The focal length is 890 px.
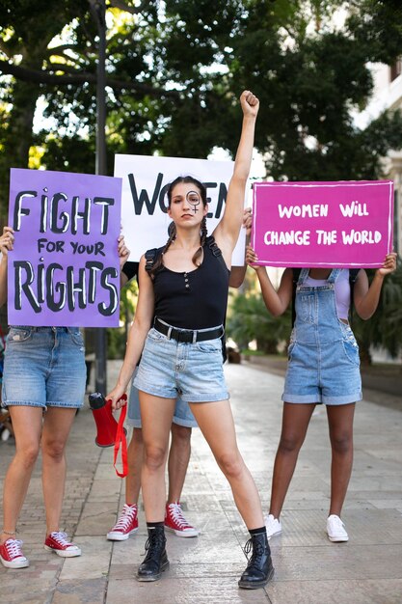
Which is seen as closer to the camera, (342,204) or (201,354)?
(201,354)

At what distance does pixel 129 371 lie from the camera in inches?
183

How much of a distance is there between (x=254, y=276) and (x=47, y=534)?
46.7 m

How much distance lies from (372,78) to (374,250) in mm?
10646

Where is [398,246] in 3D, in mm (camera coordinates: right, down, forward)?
(5928, -1663, 26781)

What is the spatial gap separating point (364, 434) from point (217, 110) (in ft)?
23.2

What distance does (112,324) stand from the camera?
5.06m

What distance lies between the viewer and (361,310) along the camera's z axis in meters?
5.43

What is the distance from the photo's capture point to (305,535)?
213 inches

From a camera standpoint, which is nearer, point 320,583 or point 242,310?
point 320,583

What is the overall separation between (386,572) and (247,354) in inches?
1294

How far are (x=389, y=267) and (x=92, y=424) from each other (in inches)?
299

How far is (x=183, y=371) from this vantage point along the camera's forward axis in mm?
4508

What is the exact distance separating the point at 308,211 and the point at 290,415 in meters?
1.25

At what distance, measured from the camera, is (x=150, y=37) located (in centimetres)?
1645

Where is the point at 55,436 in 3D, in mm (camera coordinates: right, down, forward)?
(-815, 753, 4996)

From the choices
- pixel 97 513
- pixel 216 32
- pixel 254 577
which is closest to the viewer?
pixel 254 577

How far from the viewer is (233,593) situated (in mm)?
4297

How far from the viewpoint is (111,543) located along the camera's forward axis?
17.3ft

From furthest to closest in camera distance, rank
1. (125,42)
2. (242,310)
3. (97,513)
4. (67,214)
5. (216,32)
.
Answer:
(242,310)
(125,42)
(216,32)
(97,513)
(67,214)

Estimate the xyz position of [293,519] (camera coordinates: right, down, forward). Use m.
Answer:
(0.61, 1.44, 5.90)

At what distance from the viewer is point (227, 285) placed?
4.68 m
